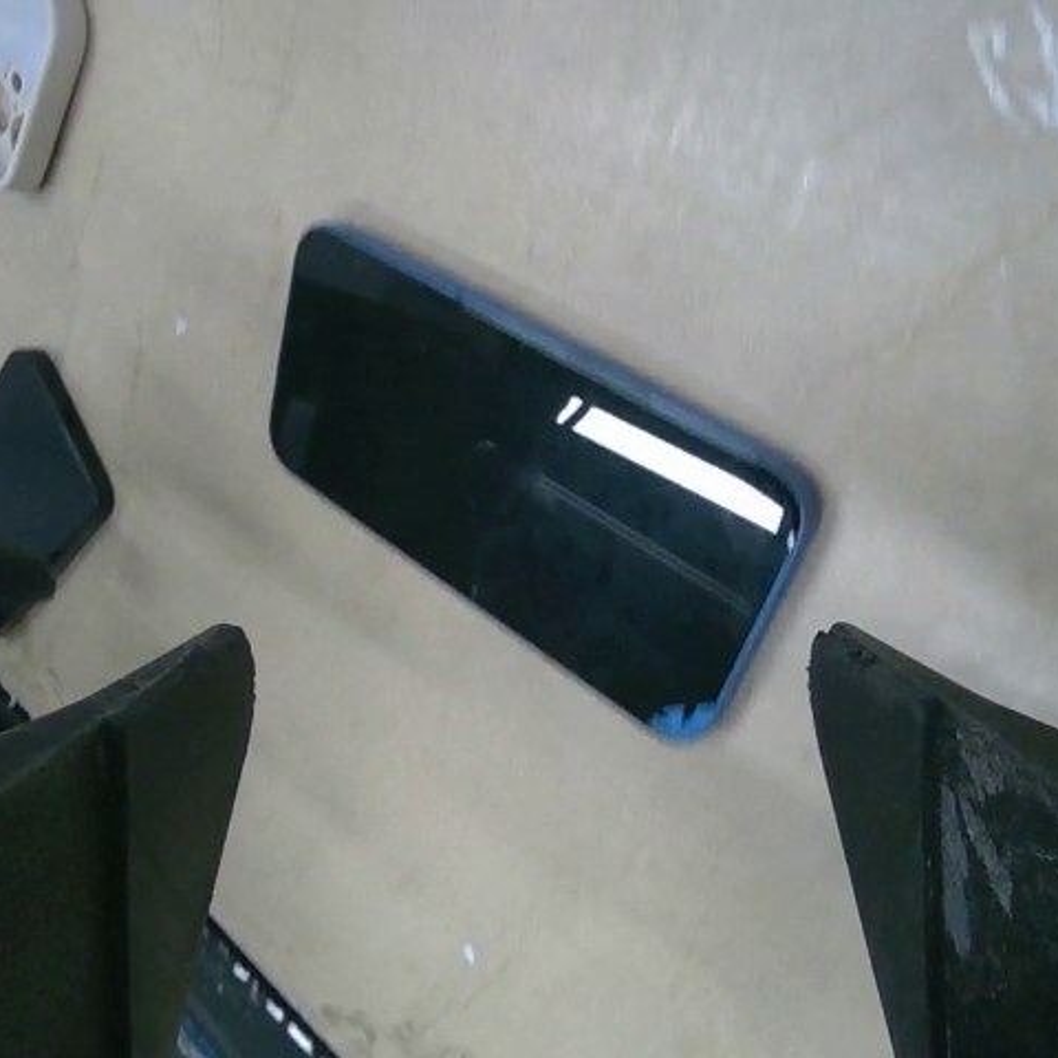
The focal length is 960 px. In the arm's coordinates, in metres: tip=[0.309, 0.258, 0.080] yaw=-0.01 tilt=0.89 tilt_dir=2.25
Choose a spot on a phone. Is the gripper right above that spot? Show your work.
Phone: at (598, 512)
Where the gripper would land: (717, 560)
Offset right in the picture ≈ -0.028 m
Offset up in the picture ≈ 0.007 m
Picture right, in the arm's axes = (cos(yaw), sin(yaw)) = (cos(-0.01), sin(-0.01)) = (1.000, -0.010)
Picture up, in the arm's axes = (-sin(yaw), cos(yaw)) = (0.010, 1.000)
Move = offset right * picture right + offset up * picture up = -0.028 * (1.000, -0.010) + 0.007 * (0.010, 1.000) = (-0.028, 0.007) m
New position = tip + move = (0.309, 0.258) + (-0.028, 0.007) = (0.281, 0.265) m
Length of the move = sqrt((-0.028)^2 + 0.007^2) = 0.029 m
Lined up (within 0.02 m)? 0.029 >= 0.02, so no
